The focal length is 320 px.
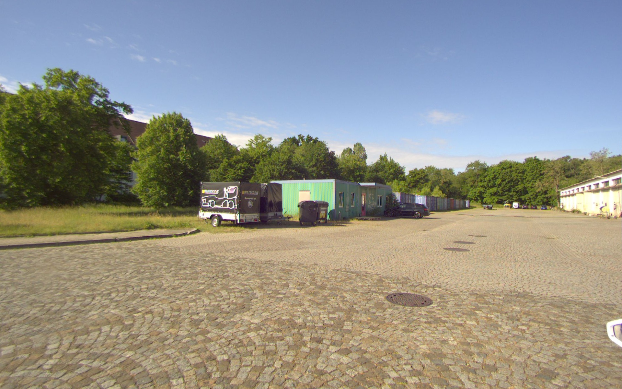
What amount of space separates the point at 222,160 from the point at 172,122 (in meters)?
24.7

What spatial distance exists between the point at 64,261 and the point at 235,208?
9.10 meters

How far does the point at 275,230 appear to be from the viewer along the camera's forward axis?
14836mm

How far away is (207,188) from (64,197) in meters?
19.6

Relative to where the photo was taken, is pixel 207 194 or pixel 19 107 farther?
pixel 19 107

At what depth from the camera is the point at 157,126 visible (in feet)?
132

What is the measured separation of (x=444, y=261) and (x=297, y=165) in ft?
147

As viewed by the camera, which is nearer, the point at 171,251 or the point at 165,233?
the point at 171,251

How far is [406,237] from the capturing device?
1376cm

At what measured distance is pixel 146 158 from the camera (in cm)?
3853

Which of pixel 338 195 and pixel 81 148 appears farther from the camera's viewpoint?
pixel 81 148

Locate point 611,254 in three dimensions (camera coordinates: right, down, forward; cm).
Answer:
(906, 168, 970)

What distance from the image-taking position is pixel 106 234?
39.6 ft

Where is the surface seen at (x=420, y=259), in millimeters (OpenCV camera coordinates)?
(2766, 1570, 8279)

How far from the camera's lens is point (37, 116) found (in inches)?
1083

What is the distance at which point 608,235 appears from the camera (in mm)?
15093

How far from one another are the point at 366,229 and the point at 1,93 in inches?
1072

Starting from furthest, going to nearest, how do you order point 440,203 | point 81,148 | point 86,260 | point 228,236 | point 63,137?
1. point 440,203
2. point 81,148
3. point 63,137
4. point 228,236
5. point 86,260

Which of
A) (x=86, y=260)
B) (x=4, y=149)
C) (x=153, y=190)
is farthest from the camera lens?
(x=153, y=190)

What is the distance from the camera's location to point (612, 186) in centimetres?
4170

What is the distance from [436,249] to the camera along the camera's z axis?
33.3 ft

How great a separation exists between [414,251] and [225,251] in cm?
565

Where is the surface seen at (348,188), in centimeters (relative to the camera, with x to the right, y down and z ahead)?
(291, -69, 2659)
